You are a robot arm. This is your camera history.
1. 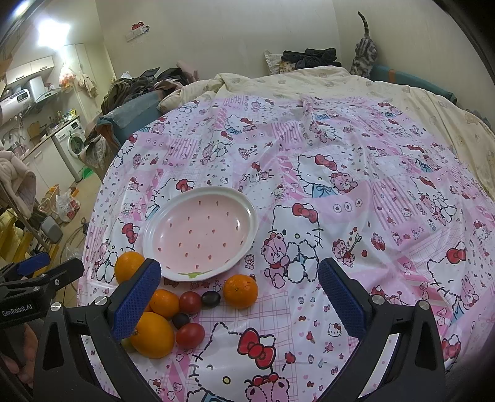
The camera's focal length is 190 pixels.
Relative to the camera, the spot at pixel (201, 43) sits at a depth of 110 centimetres.
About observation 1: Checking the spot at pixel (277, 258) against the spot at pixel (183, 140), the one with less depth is the spot at pixel (277, 258).
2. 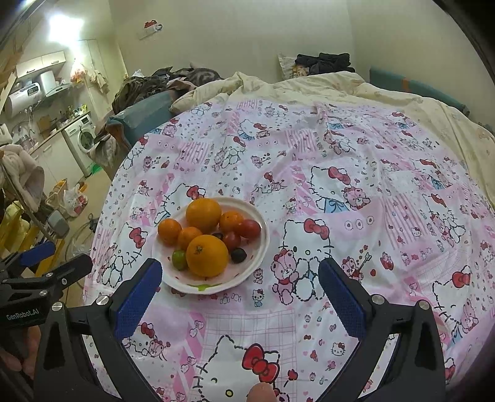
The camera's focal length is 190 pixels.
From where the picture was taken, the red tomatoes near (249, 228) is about 29 centimetres away.
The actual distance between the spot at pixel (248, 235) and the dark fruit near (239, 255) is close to 3 centimetres.
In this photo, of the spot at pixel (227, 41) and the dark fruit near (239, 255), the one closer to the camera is the dark fruit near (239, 255).
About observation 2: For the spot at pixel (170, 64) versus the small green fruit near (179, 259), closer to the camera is the small green fruit near (179, 259).
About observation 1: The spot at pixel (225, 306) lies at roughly 22 centimetres from the camera.
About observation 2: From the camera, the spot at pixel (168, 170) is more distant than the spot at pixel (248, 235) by 18 centimetres.
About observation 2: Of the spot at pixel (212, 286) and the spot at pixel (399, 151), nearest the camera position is the spot at pixel (212, 286).
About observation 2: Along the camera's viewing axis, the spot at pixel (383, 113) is 56 centimetres out.
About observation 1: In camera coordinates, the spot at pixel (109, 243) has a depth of 30 centimetres.
